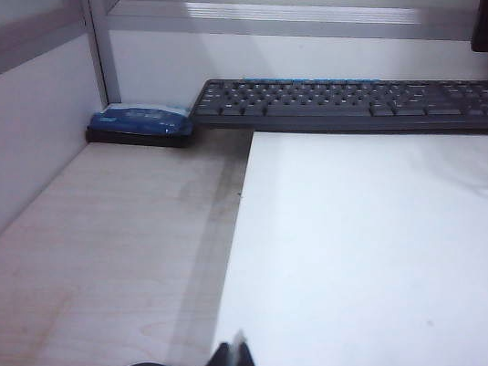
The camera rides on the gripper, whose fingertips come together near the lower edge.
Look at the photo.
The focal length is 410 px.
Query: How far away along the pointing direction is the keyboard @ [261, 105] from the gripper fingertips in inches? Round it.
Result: 15 in
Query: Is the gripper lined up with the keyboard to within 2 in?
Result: No
